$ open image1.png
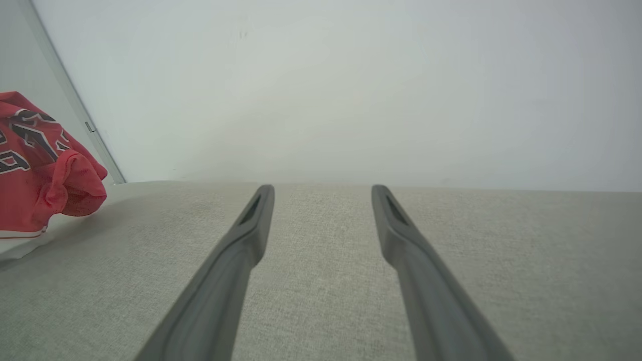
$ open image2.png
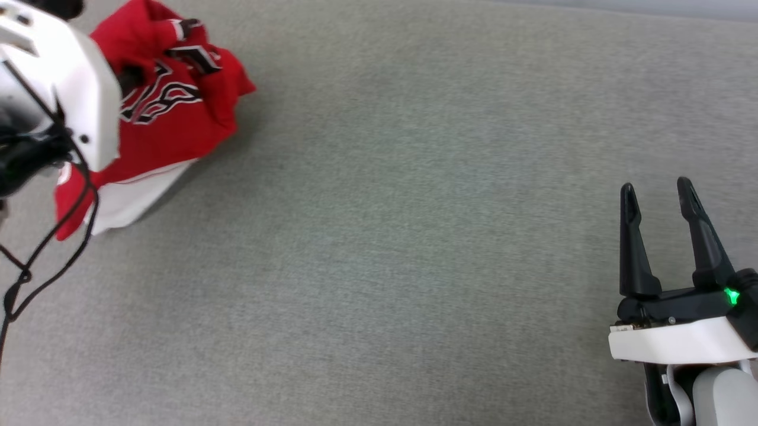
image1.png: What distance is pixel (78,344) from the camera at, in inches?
7.2
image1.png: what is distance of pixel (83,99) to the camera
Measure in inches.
29.0
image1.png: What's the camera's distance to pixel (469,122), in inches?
17.5
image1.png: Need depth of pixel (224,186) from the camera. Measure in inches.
17.2
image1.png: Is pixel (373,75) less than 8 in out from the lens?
no
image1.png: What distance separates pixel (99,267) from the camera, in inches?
10.4
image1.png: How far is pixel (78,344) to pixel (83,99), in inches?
34.5
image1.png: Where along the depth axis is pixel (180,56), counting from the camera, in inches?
22.2
